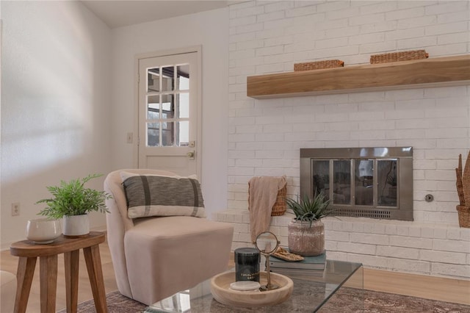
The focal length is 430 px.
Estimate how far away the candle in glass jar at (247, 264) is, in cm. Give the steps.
Edges: (247, 247), (247, 281)
Real span: about 12.4 cm
Span in pixels = 281 - 247 = 34 px
Depth = focal length * real span / span in pixels = 430 * 12.4 / 34 = 156.8 cm
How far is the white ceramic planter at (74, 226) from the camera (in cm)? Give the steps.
Edges: (63, 224), (89, 224)
Real span: about 12.2 cm
Span in pixels = 89 - 63 = 26 px
Depth = focal length * real span / span in pixels = 430 * 12.2 / 26 = 201.8 cm
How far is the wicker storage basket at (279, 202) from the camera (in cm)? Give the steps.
Edges: (285, 185), (278, 216)
Real span: about 27.7 cm
Span in pixels = sqrt((285 - 278)^2 + (216 - 185)^2) = 32 px
Depth = focal length * real span / span in pixels = 430 * 27.7 / 32 = 372.2 cm
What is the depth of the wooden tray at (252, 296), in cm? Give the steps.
Edges: (210, 288), (293, 289)
Real span: about 27.7 cm
Span in pixels = sqrt((293 - 210)^2 + (289 - 288)^2) = 83 px
Depth = focal length * real span / span in pixels = 430 * 27.7 / 83 = 143.5 cm
